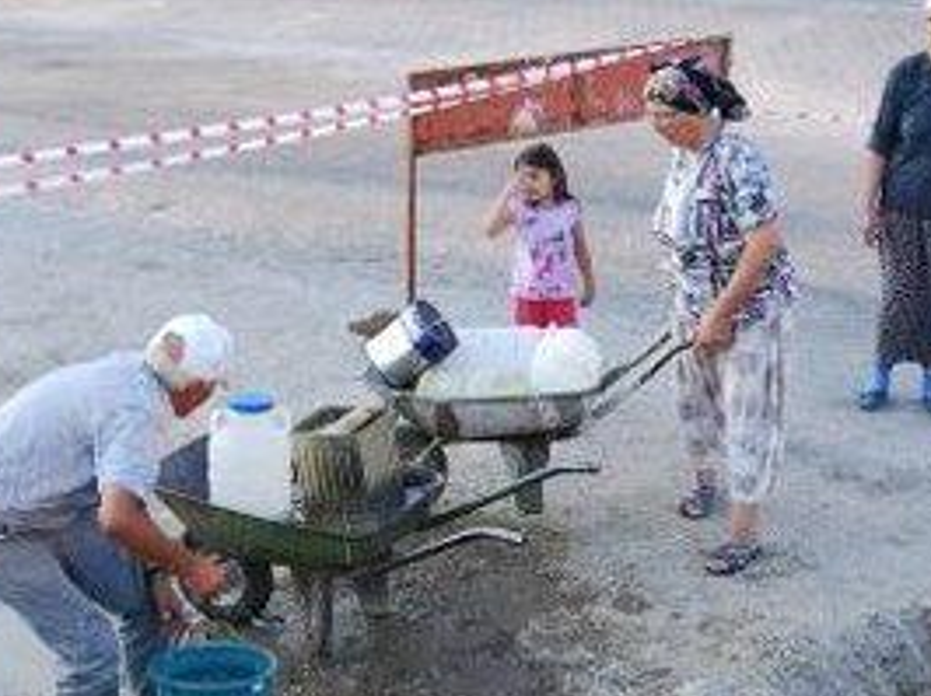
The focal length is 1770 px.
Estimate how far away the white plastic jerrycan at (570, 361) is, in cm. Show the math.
Opposite edges: (529, 361), (603, 361)
Physical size ~ 26.2 cm
Size in pixels = 603 - 529 = 74 px
Depth = focal length * physical size / size in pixels = 1770 * 26.2 / 74 = 626.7 cm
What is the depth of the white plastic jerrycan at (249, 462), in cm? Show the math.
Opposite edges: (248, 389), (250, 515)
Physical size ~ 38.8 cm
Size in pixels = sqrt((250 - 248)**2 + (515 - 389)**2) = 126 px
Depth = focal length * physical size / size in pixels = 1770 * 38.8 / 126 = 545.0 cm
